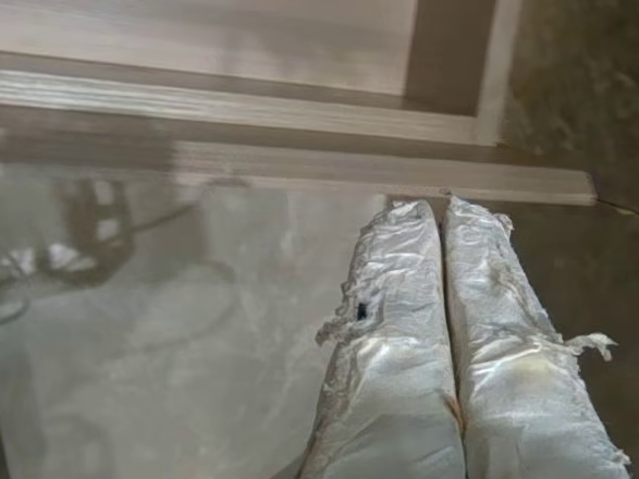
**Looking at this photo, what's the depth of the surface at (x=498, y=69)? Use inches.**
Around 17.6 in.

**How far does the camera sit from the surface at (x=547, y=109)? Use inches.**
Around 22.5 in.

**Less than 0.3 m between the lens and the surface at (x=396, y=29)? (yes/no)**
No.

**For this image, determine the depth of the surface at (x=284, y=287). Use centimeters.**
Around 86.0 cm.

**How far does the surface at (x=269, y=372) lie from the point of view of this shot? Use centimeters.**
Around 88.8 cm.

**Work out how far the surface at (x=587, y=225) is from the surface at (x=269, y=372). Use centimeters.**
Around 48.5 cm.

